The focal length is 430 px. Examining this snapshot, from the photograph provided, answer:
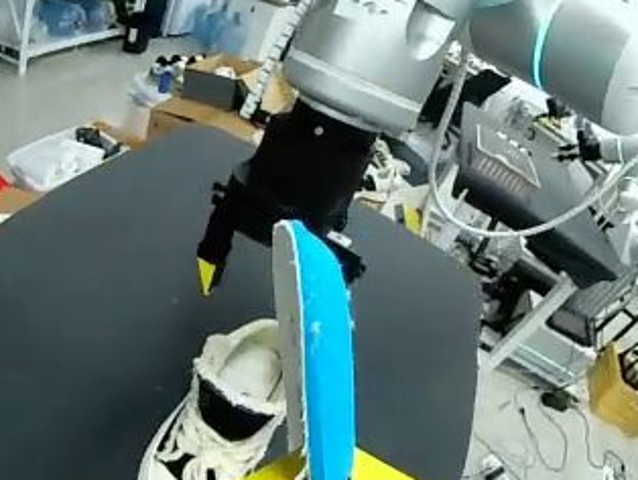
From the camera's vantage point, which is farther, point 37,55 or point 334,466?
point 37,55

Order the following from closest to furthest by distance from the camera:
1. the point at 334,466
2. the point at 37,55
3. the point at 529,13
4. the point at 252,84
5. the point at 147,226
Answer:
the point at 334,466
the point at 529,13
the point at 147,226
the point at 252,84
the point at 37,55

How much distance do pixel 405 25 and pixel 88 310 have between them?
1.421 feet

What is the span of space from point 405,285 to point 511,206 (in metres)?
0.78

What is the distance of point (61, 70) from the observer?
2.49 meters

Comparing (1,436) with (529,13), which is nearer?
(529,13)

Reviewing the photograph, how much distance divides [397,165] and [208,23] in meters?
2.95

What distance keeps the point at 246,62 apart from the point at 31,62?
2090mm

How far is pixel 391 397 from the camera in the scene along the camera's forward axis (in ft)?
1.67

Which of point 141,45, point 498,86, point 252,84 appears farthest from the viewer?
point 498,86

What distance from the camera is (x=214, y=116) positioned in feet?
4.67

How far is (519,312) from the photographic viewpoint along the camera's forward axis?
182.8 cm

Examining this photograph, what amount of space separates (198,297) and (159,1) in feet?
12.27

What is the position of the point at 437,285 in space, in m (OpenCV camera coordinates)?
(0.209, 0.078, 0.733)

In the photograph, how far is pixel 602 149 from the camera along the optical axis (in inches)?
48.27

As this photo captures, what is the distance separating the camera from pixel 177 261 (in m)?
0.55

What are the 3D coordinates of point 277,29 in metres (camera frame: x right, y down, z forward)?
(-0.362, -1.821, 3.380)

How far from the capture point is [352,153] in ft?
0.91

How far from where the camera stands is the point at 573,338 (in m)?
1.68

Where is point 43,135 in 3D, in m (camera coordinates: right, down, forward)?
(-1.438, -0.595, 1.884)

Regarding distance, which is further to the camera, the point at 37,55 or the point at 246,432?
the point at 37,55

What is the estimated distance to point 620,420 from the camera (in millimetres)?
1781

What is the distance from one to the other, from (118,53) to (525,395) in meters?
3.62
